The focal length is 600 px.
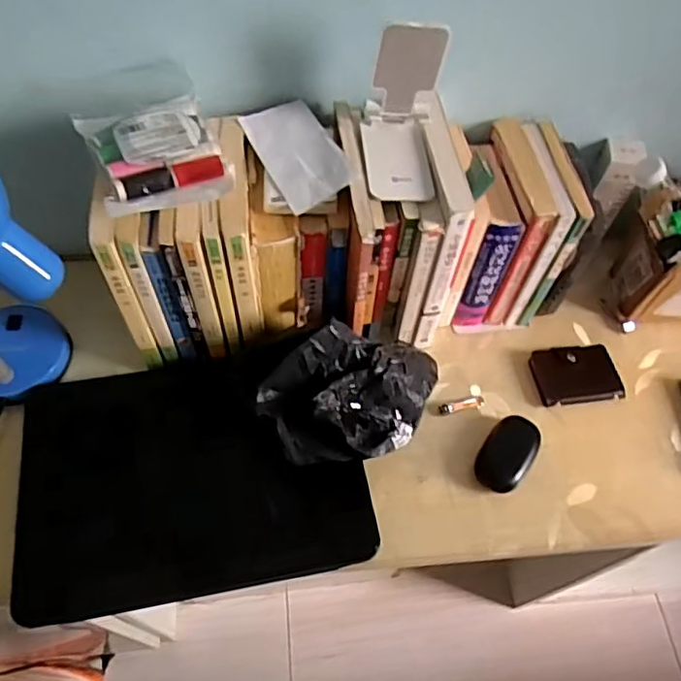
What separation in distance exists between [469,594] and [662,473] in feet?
2.156

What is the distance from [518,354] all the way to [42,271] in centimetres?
54.8

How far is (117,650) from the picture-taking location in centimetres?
115.0

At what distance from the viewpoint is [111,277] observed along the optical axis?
0.572 metres

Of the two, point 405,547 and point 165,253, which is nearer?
point 165,253

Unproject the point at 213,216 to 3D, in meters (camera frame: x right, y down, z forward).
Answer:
(-0.117, -0.114, 0.558)

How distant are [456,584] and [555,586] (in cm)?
20.2

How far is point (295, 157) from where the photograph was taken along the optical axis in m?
0.604

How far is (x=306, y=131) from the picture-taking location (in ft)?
2.035

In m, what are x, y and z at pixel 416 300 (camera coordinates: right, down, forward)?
(0.086, -0.046, 0.683)

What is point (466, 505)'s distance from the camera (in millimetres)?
662

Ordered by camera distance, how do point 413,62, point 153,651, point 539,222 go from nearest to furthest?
point 413,62
point 539,222
point 153,651

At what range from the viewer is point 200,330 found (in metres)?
0.676

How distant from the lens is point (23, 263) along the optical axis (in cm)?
51.3

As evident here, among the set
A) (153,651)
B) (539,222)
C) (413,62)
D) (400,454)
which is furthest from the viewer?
(153,651)

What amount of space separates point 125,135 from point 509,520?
0.554m

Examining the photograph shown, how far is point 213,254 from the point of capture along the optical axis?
1.859ft

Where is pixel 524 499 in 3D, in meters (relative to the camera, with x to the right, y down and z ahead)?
(0.204, 0.176, 0.670)

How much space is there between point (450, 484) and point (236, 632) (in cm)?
75.7

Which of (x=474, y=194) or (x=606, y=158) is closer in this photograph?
(x=474, y=194)

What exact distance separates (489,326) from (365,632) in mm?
731

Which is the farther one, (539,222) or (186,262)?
(539,222)

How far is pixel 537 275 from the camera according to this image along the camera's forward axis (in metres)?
0.704
